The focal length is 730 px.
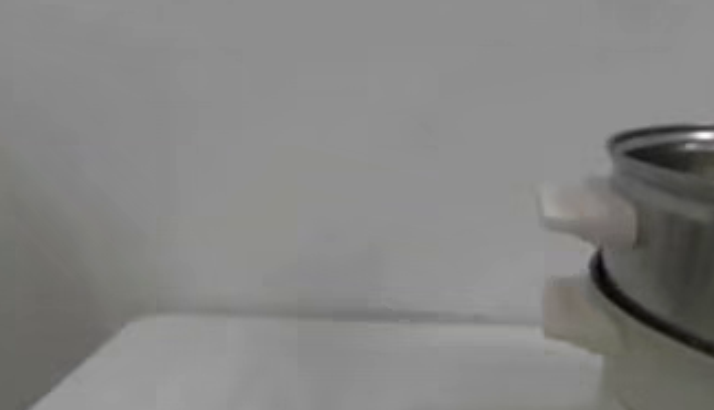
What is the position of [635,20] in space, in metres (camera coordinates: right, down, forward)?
(0.244, -0.160, 0.624)

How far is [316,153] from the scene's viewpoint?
0.70 m

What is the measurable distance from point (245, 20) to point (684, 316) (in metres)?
0.49

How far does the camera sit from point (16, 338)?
0.79 meters

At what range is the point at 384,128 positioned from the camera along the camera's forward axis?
2.232 ft

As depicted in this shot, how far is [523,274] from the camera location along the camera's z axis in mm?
690

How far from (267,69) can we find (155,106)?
0.11 m

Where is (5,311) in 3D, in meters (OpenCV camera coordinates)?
(-0.359, 0.112, 0.784)

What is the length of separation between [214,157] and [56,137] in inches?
6.00

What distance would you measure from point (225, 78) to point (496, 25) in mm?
250

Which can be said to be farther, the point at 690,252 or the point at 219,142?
the point at 219,142

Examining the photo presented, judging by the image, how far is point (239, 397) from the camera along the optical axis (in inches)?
22.44

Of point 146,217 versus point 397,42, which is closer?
point 397,42

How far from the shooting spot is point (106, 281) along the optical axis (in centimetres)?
75.8

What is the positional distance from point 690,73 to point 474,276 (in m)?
0.27

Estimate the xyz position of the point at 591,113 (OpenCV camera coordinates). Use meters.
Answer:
(0.214, -0.083, 0.647)

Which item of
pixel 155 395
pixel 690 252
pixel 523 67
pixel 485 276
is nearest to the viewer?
pixel 690 252

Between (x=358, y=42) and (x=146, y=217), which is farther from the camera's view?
(x=146, y=217)

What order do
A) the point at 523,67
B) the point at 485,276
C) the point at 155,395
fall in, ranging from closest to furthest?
the point at 155,395
the point at 523,67
the point at 485,276

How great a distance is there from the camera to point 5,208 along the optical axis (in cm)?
75.6

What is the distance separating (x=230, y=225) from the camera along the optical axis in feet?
2.38

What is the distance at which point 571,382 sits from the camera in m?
0.58

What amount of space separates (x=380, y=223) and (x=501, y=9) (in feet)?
0.73
